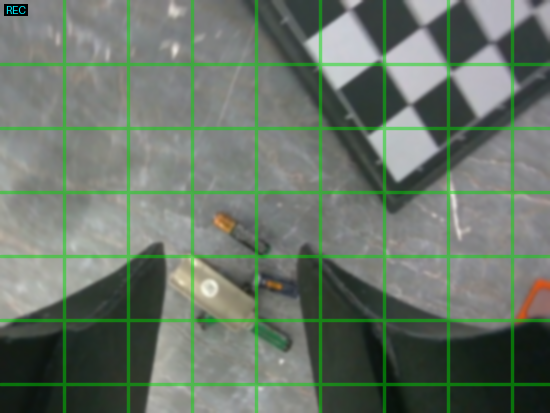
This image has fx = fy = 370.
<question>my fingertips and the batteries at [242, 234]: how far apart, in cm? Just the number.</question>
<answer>9.9</answer>
